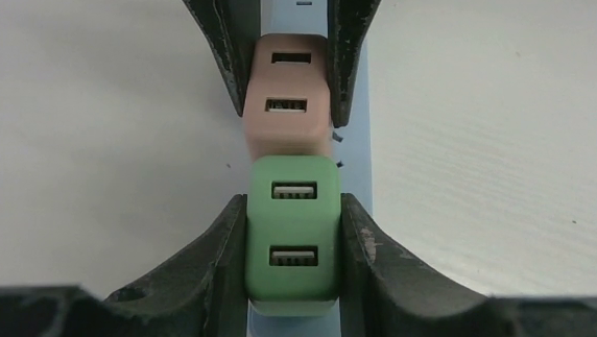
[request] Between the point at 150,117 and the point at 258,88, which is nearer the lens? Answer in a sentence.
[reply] Checking the point at 258,88 against the point at 150,117, the one with less depth is the point at 258,88.
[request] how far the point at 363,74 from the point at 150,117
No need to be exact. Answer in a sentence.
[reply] The distance separating the point at 363,74 and the point at 150,117 is roughly 106 millimeters.
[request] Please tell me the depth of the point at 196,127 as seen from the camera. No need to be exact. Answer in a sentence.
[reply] The point at 196,127 appears at a camera distance of 217 millimeters.
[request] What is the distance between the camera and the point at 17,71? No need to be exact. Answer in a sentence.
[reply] Relative to the camera, the point at 17,71 sits at a depth of 231 millimeters.
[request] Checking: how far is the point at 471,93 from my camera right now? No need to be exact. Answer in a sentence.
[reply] The scene depth at the point at 471,93 is 225 millimeters.
